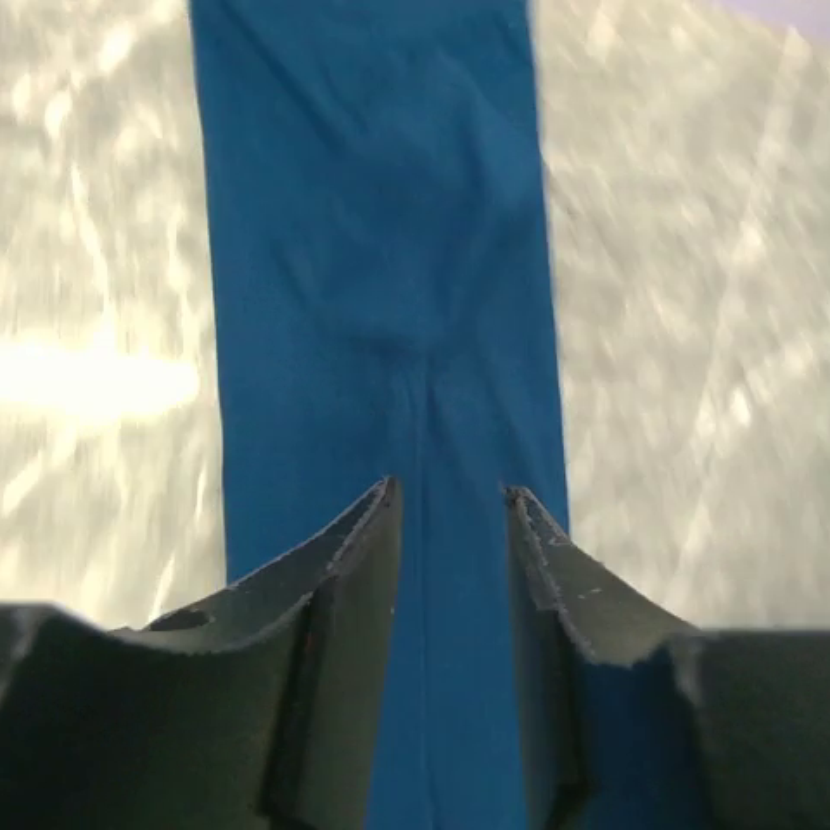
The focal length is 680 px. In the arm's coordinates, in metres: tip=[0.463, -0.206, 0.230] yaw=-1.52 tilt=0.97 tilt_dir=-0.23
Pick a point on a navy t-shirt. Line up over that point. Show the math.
Navy t-shirt: at (379, 260)
Going straight down, the gripper lands at: (310, 465)
Offset right in the image ≈ 0.032 m
Offset up in the image ≈ 0.107 m
Image right, in the arm's axes = (cos(yaw), sin(yaw)) = (cos(-1.52), sin(-1.52)) = (0.051, -0.999)
Image up, in the arm's axes = (-sin(yaw), cos(yaw)) = (0.999, 0.051)
Move = offset right × image right + offset up × image up = 0.032 × (0.051, -0.999) + 0.107 × (0.999, 0.051) = (0.109, -0.027) m
New position = tip + move = (0.463, -0.206) + (0.109, -0.027) = (0.572, -0.233) m
Distance to move = √(0.109² + (-0.027)²) = 0.112 m
Lined up before the move (within 0.02 m)? 0.112 ≥ 0.02, so no
